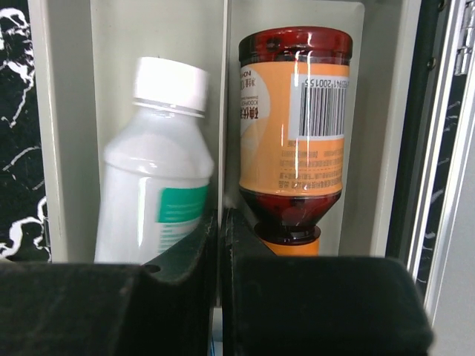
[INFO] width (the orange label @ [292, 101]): 0.04 metres
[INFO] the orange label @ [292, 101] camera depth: 0.11 metres
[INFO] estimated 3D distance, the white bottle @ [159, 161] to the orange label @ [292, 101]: 0.05 metres
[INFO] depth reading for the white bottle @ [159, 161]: 0.11 metres
